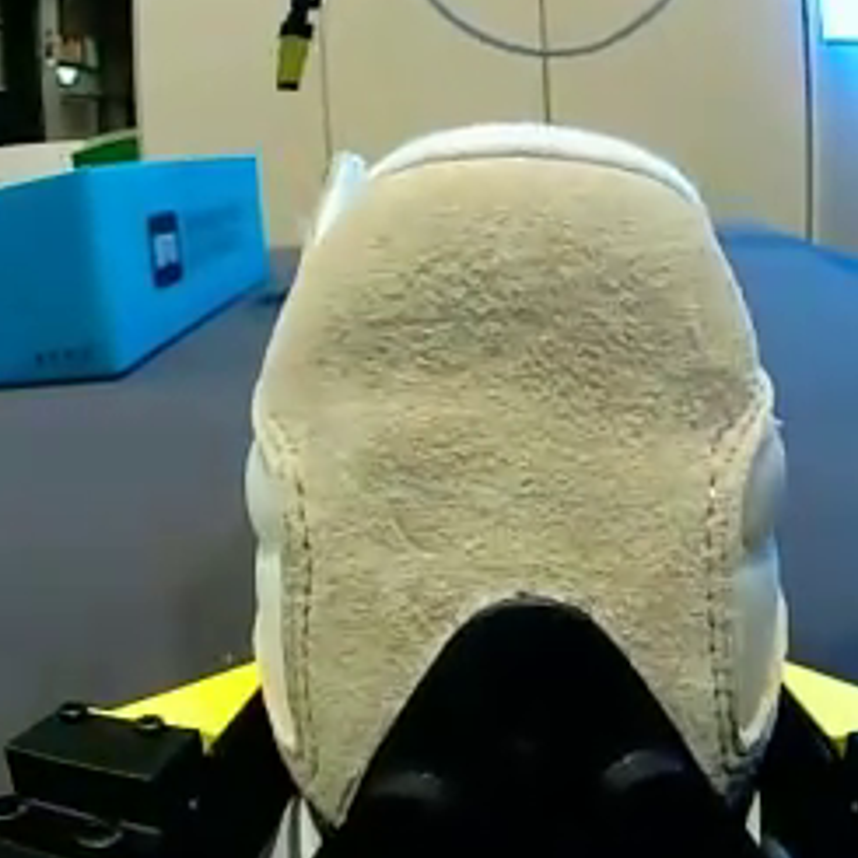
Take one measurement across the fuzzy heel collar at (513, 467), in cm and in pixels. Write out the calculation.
Actual size ≈ 7.2 cm
Endpoints: (245, 480), (777, 455)
Size in the image = √((777 - 245)² + (480 - 455)²) = 533 px
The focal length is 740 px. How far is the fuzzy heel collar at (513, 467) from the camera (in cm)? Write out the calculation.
Depth = focal length × actual size / size in the image = 740 × 7.2 / 533 = 10.0 cm
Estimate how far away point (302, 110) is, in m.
2.410
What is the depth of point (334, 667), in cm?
8.5
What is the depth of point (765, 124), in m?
2.082
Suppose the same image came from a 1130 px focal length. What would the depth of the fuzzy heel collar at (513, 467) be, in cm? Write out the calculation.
Depth = focal length × actual size / size in the image = 1130 × 7.2 / 533 = 15.3 cm
